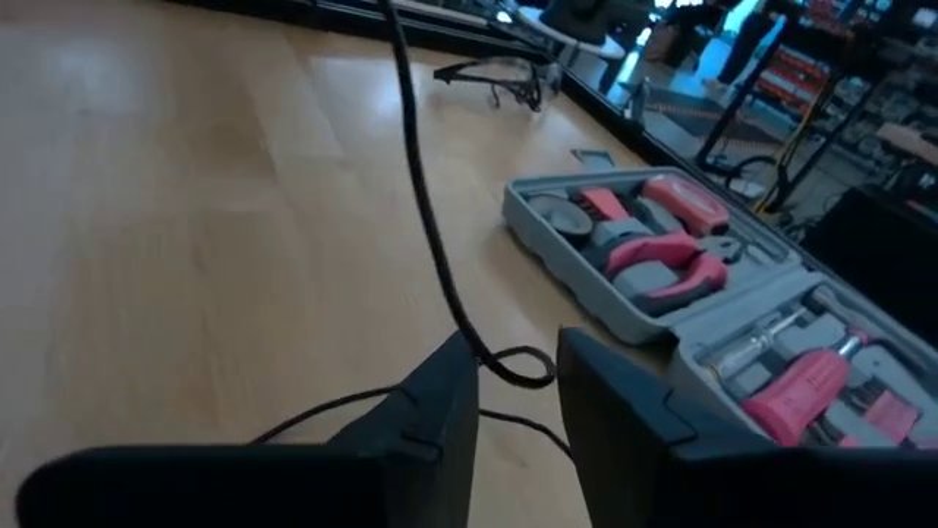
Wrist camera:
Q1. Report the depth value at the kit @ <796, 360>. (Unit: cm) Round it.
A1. 25 cm.

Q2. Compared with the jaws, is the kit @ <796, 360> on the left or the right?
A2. Right.

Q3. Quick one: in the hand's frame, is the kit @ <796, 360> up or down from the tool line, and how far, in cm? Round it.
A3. Down: 8 cm.

